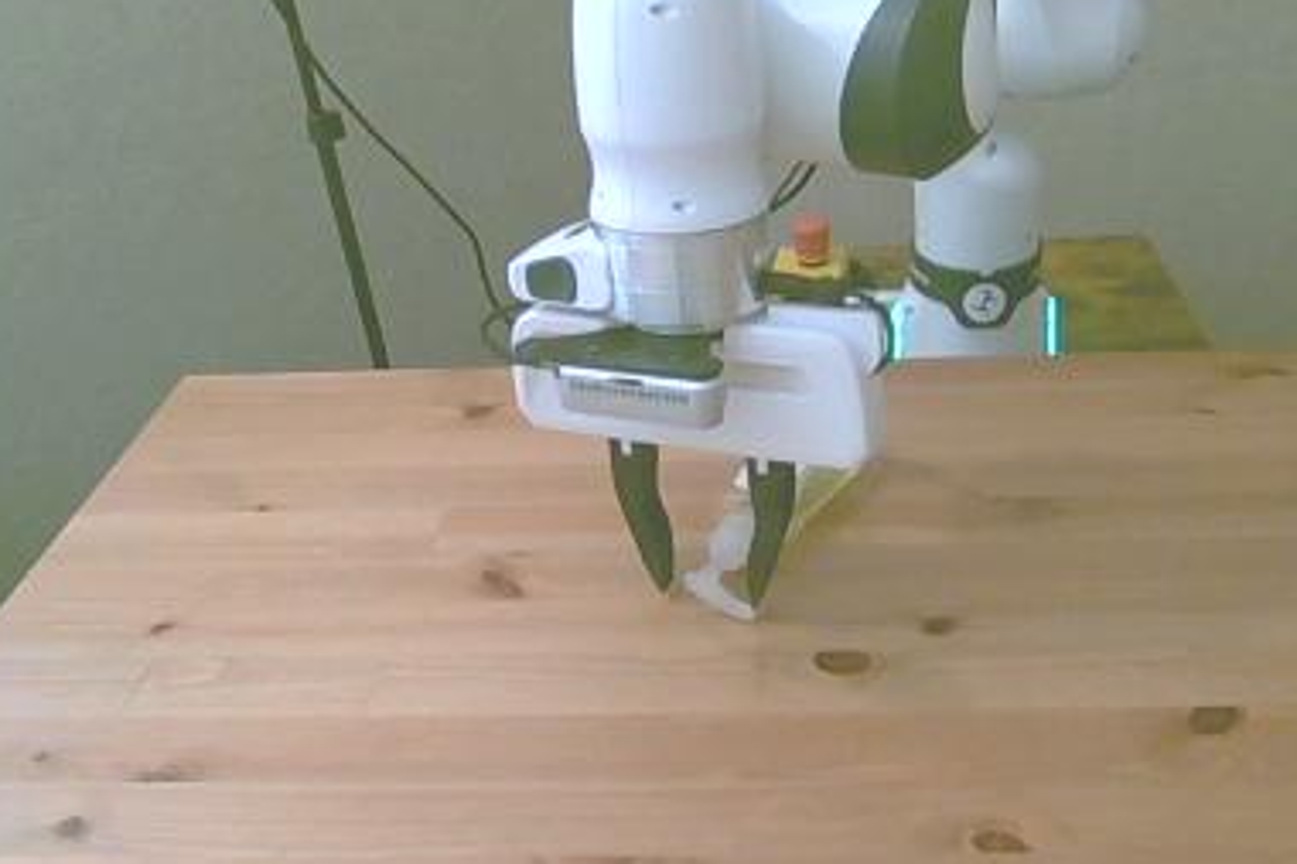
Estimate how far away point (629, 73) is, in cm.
58.7
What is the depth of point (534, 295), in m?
0.67
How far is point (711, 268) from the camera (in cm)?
63.1
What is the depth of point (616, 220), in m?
0.62
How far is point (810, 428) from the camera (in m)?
0.67
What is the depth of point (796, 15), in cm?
64.1
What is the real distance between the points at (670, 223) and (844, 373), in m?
0.11
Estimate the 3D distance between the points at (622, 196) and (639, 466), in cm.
16.5
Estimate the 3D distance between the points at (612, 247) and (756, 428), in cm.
11.7
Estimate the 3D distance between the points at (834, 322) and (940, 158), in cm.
9.6
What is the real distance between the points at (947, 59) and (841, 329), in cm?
13.4
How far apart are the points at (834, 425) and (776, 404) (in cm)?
3.1
